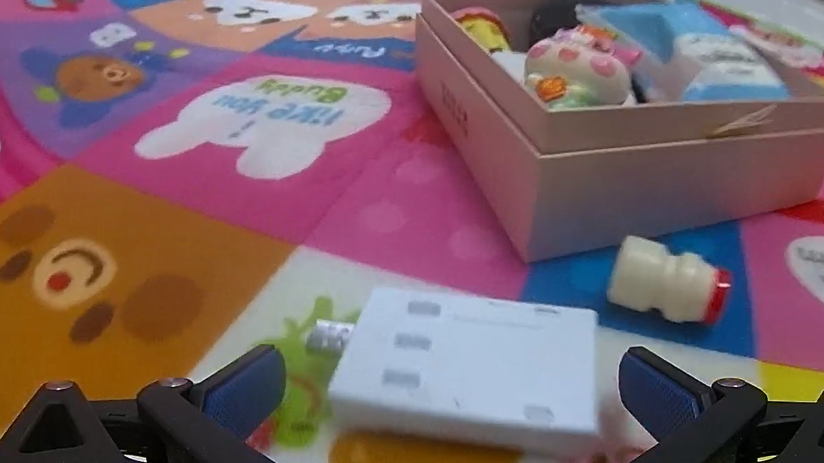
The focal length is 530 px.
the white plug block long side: 0.075 meters
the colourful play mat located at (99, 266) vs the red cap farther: The colourful play mat
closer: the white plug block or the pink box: The white plug block
